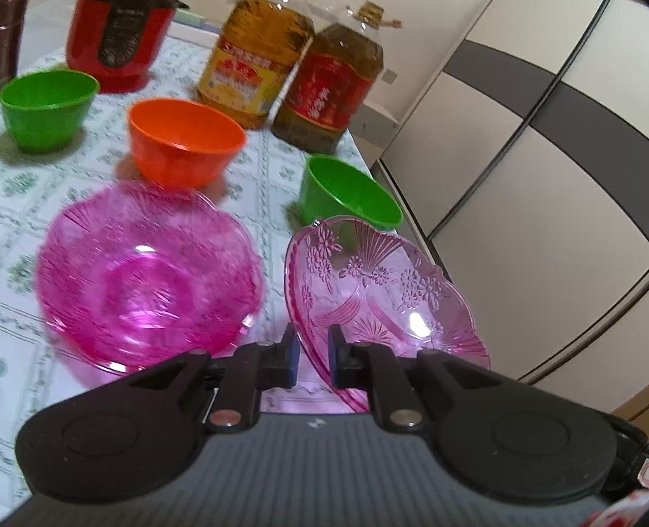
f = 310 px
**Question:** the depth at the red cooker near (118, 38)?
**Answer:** 12.9 in.

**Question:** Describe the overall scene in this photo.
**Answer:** A black gripper reaches over a table covered with a patterned cloth, with one of two pink patterned glass dishes tilted up at its jaws. Behind them are plastic bowls in green and orange, two large bottles of dark liquid and a red appliance. A pale cabinet or wardrobe with a dark grey band stands to the right.

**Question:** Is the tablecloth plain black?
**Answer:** No, it is a pale cloth with a printed pattern.

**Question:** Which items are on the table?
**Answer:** Pink glass dishes, plastic bowls, bottles, a red appliance

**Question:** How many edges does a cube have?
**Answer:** Twelve

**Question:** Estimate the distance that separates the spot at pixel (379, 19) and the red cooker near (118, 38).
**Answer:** 19.3 in.

